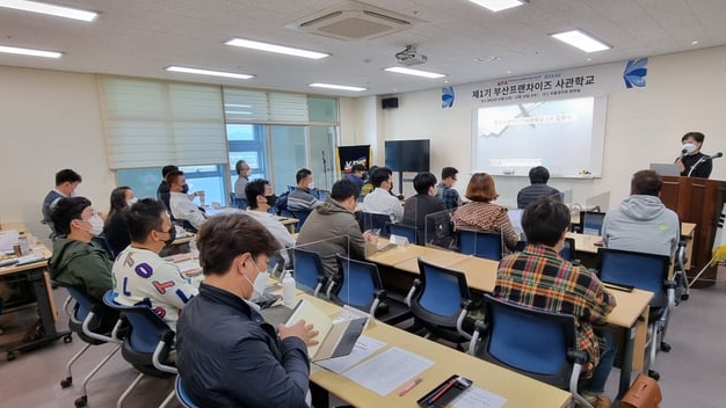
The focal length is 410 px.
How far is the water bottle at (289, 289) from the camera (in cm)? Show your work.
Opposite edges: (287, 270), (291, 308)
True span ≈ 21.0 cm
Span in pixels = √((291 - 287)² + (308 - 270)²) = 38 px
Depth = focal length × true span / span in pixels = 410 × 21.0 / 38 = 226.6 cm
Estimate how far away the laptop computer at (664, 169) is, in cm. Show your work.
Opposite edges: (650, 168), (679, 169)
True span ≈ 34.6 cm
Span in pixels = √((679 - 650)² + (169 - 168)²) = 29 px
Depth = focal length × true span / span in pixels = 410 × 34.6 / 29 = 489.2 cm
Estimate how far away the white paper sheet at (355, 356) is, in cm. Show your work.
Opposite edges: (315, 363), (386, 343)
True span ≈ 30.4 cm
Span in pixels = √((386 - 315)² + (363 - 343)²) = 74 px
Depth = focal length × true span / span in pixels = 410 × 30.4 / 74 = 168.4 cm
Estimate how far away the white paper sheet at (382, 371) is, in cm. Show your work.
Opposite edges: (342, 374), (433, 362)
True span ≈ 35.6 cm
Span in pixels = √((433 - 342)² + (374 - 362)²) = 92 px
Depth = focal length × true span / span in pixels = 410 × 35.6 / 92 = 158.7 cm
